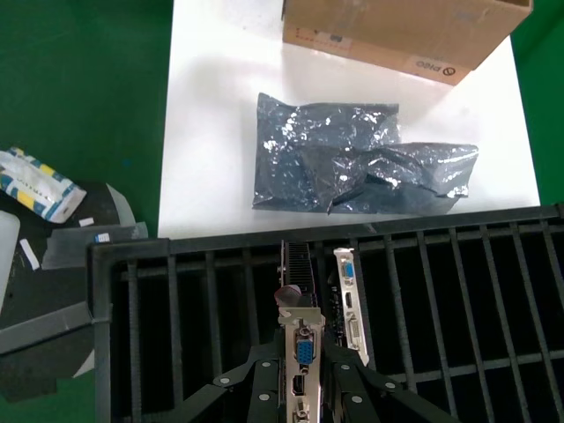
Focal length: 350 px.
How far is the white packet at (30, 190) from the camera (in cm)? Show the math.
Actual size ≈ 10.9 cm
Endpoints: (22, 204), (47, 166)
Size in the image = √((47 − 22)² + (204 − 166)²) = 45 px
Distance = focal length × actual size / size in the image = 350 × 10.9 / 45 = 84.8 cm
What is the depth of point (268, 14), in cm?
57.9
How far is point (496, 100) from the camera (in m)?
0.58
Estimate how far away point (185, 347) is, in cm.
36.1
